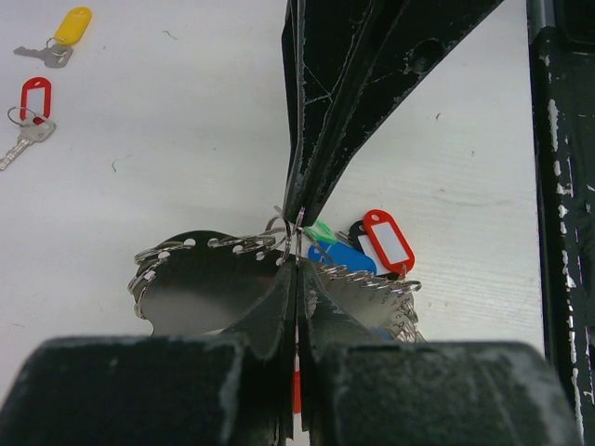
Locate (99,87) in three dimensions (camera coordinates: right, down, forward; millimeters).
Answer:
(-171, -112, 300)

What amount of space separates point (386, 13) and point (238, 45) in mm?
262

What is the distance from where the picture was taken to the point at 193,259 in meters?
0.132

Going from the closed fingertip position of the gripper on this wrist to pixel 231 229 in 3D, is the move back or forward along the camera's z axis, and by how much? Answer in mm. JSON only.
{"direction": "forward", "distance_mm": 100}

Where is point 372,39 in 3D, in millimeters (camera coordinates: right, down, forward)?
(17, -45, 88)

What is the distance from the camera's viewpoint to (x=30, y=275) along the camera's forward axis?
242 millimetres

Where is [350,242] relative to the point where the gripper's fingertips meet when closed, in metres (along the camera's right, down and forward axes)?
(0.034, -0.005, 0.091)

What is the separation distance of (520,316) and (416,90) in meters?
0.180

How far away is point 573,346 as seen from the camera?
213mm

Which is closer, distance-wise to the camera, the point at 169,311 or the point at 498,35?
the point at 169,311

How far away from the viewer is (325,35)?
3.53 inches

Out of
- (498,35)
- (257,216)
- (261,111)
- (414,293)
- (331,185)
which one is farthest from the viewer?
(498,35)

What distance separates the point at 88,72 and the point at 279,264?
280 mm

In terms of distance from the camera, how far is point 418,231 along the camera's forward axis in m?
0.244

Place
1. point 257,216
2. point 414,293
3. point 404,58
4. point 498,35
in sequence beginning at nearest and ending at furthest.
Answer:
point 404,58 → point 414,293 → point 257,216 → point 498,35

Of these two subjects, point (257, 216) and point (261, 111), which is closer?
point (257, 216)

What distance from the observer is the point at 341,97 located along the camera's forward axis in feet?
0.333

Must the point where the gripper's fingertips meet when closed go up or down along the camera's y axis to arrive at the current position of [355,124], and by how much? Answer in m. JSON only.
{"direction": "up", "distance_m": 0.048}

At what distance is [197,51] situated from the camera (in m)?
0.310

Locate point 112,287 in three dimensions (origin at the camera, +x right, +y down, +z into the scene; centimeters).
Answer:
(-12.6, 4.3, 23.7)

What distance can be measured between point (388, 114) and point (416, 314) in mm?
155

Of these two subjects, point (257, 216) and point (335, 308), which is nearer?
point (335, 308)

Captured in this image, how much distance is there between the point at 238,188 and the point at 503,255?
18.5cm

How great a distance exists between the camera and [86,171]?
0.270m

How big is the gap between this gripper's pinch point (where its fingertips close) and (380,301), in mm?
53

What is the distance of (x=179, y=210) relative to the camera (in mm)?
255

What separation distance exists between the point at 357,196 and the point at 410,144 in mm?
59
